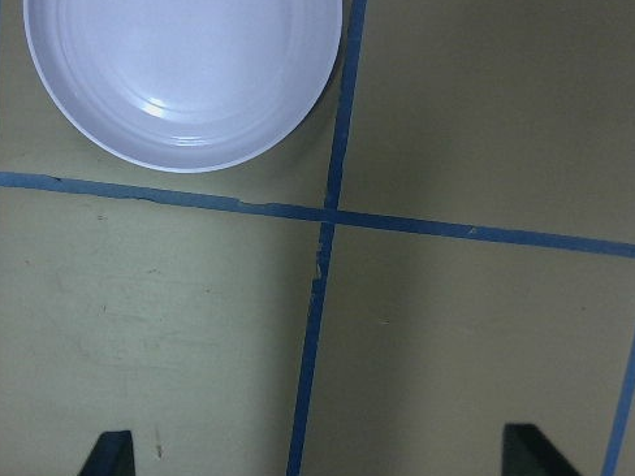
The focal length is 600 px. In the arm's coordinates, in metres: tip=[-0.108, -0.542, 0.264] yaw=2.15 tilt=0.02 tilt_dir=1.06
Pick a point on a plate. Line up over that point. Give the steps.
Plate: pixel (184, 27)
Where the gripper would land: (283, 253)
Offset right in the image ≈ -0.065 m
Offset up in the image ≈ 0.157 m
Image right, in the arm's axes = (cos(yaw), sin(yaw)) = (cos(2.15), sin(2.15)) = (-0.547, 0.837)
Image up, in the arm's axes = (-sin(yaw), cos(yaw)) = (-0.837, -0.547)
Move = offset right * image right + offset up * image up = -0.065 * (-0.547, 0.837) + 0.157 * (-0.837, -0.547) = (-0.096, -0.140) m
New position = tip + move = (-0.108, -0.542) + (-0.096, -0.140) = (-0.204, -0.682) m
Length of the move = sqrt((-0.096)^2 + (-0.140)^2) = 0.170 m
Lined up already (within 0.02 m)? 0.170 >= 0.02, so no
